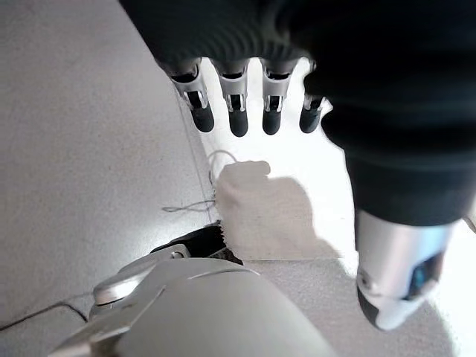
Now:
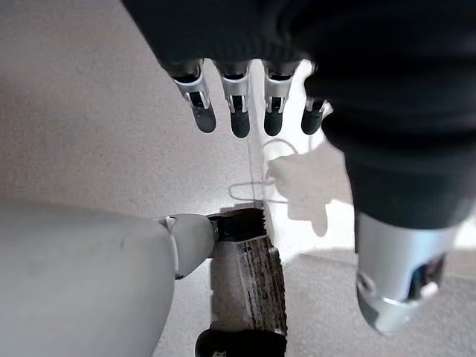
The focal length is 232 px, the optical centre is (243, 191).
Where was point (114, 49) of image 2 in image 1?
[38, 86]
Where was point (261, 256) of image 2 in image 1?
hidden
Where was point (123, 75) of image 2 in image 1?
[53, 113]
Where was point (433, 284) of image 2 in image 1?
on the gripper
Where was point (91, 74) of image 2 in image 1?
[16, 114]
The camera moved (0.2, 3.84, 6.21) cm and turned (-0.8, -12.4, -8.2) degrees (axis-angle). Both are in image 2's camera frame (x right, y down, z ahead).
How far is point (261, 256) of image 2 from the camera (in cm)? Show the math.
Same point in image 1: hidden, so can't triangulate
Estimated depth ~ 49.3 cm
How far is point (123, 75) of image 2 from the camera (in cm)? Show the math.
Same point in image 1: (53, 113)
Lens distortion: small
With the camera's turn undone = (53, 113) rotated by (0.8, 12.4, 8.2) degrees = (135, 100)
Disparity in y = 100 - 75 = 25 px
Pixels from centre = 100 - 191 = -91 px
Depth = (focal length * move down - pixels from centre * move ahead) / disparity = (232 * 3.84 - (-91) * 6.21) / 25 = (890.88 - (-565.11)) / 25 = 1455.99 / 25 = 58.2 cm
